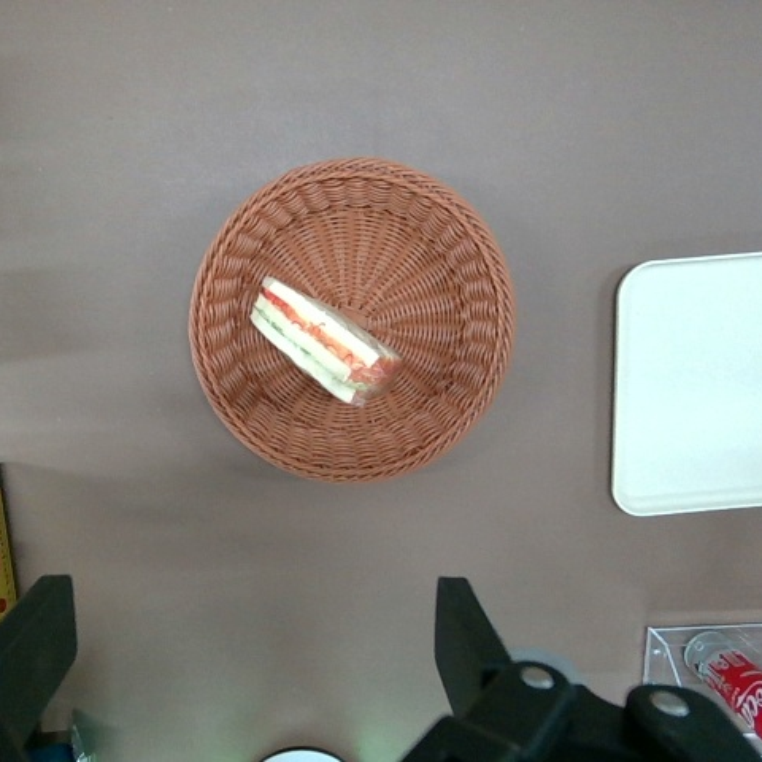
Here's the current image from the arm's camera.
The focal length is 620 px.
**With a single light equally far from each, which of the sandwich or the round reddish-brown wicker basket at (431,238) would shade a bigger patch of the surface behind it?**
The round reddish-brown wicker basket

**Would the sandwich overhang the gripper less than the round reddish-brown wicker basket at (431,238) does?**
Yes

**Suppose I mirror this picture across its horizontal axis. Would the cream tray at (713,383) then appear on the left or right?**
Right

